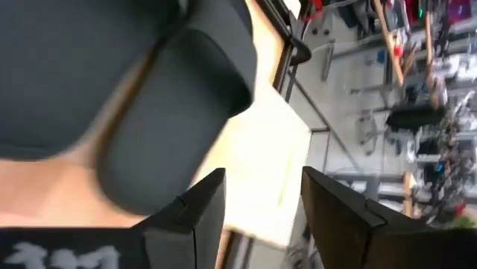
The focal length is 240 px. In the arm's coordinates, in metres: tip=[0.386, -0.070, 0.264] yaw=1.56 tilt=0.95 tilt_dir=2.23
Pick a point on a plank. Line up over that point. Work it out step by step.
Plank: pixel (261, 149)
Going straight down, the gripper lands at: (154, 177)
Error right in the image ~ 0.158 m
Error up in the image ~ 0.035 m
Image right, in the arm's axes = (cos(yaw), sin(yaw)) = (cos(1.56), sin(1.56)) = (0.011, 1.000)
Image up, in the arm's axes = (-sin(yaw), cos(yaw)) = (-1.000, 0.011)
Move = error right * image right + error up * image up = 0.158 * (0.011, 1.000) + 0.035 * (-1.000, 0.011) = (-0.033, 0.158) m
New position = tip + move = (0.386, -0.070) + (-0.033, 0.158) = (0.353, 0.088) m
Length of the move = sqrt((-0.033)**2 + 0.158**2) = 0.161 m
Lined up before the move (within 0.02 m)? 0.161 >= 0.02, so no
